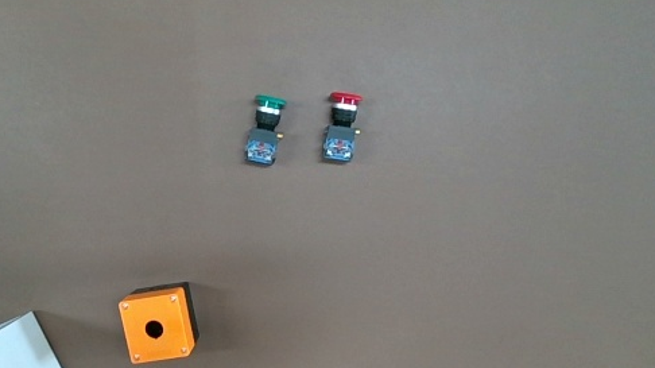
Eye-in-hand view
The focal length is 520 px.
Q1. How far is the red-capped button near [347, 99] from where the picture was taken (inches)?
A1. Depth: 23.7 inches.

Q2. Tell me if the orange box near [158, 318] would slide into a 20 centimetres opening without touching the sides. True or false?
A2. True

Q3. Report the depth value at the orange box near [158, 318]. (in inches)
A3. 24.1 inches or so.

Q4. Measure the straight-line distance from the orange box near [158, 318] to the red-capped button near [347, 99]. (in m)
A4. I get 0.337 metres.

